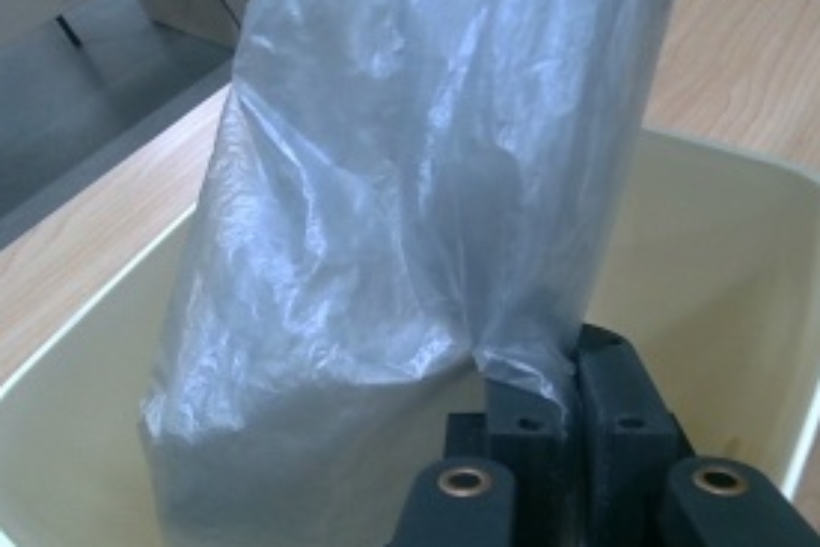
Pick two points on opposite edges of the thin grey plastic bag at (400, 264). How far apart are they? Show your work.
Physical size ~ 6.2 cm
Opposite edges: (197, 211), (585, 312)
Apparent size = sqrt((585 - 197)**2 + (312 - 211)**2) = 401 px
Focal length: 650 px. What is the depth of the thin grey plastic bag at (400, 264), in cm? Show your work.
Depth = focal length * physical size / apparent size = 650 * 6.2 / 401 = 10.0 cm
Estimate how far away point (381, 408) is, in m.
0.09
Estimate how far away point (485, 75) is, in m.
0.09
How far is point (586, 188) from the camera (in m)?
0.09
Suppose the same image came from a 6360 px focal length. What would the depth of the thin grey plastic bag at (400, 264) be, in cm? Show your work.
Depth = focal length * physical size / apparent size = 6360 * 6.2 / 401 = 98.3 cm
